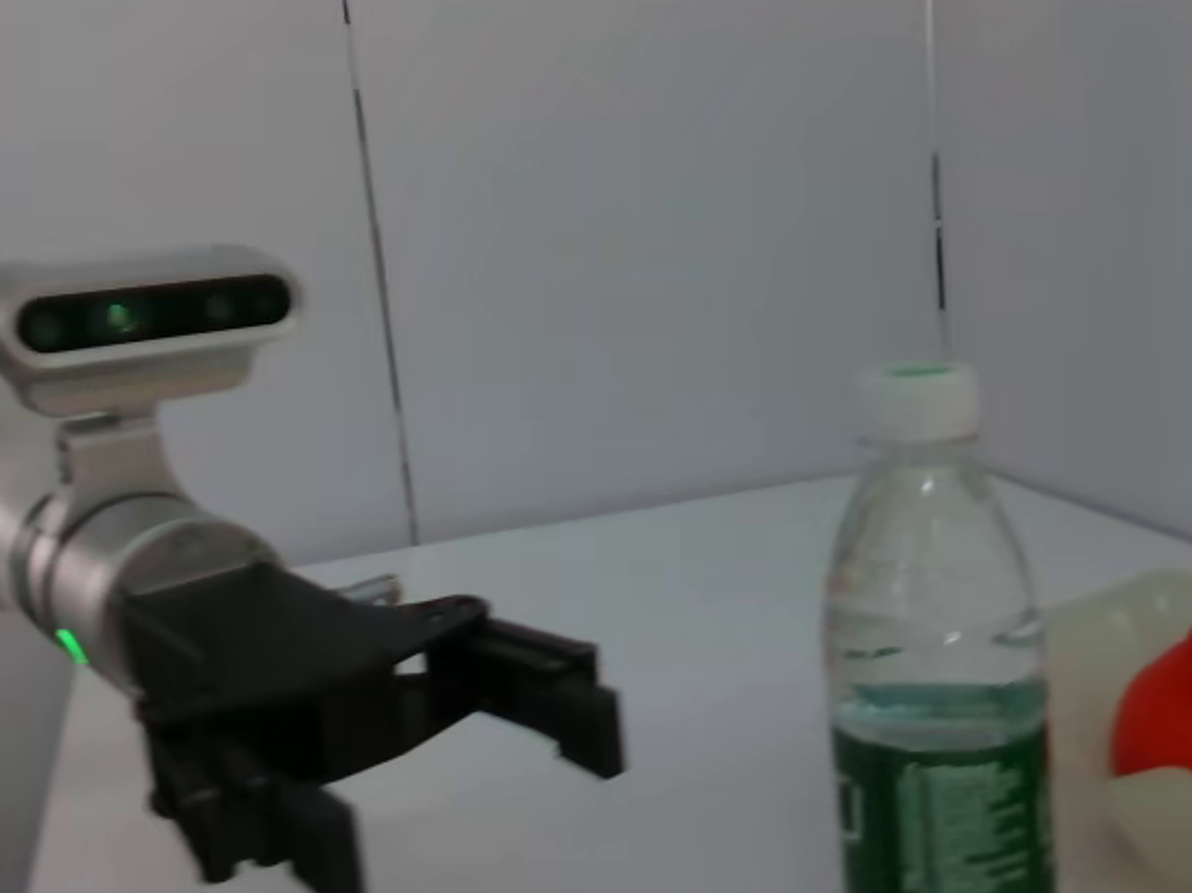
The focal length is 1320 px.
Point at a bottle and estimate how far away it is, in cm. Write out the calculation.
Position in the image: (927, 671)
Endpoints: (824, 642), (1044, 633)
Size in the image = sqrt((1044 - 824)**2 + (642 - 633)**2) = 220 px
Real size ~ 5.9 cm
Depth = focal length * real size / size in the image = 1320 * 5.9 / 220 = 35.4 cm
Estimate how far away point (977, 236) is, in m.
0.929
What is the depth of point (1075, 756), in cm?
45.0
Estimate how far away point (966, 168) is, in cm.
93.1
